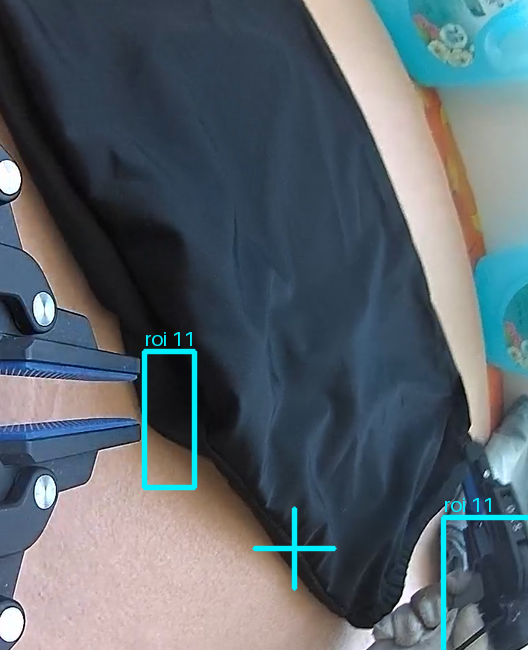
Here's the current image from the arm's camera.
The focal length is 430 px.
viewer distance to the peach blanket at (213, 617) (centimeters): 19.4
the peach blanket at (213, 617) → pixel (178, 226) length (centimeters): 20.2
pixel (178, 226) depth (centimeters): 16.9
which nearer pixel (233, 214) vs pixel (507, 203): pixel (233, 214)
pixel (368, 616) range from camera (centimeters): 26.5
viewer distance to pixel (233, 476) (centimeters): 18.7
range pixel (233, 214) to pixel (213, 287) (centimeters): 4.2
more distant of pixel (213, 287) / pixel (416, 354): pixel (416, 354)
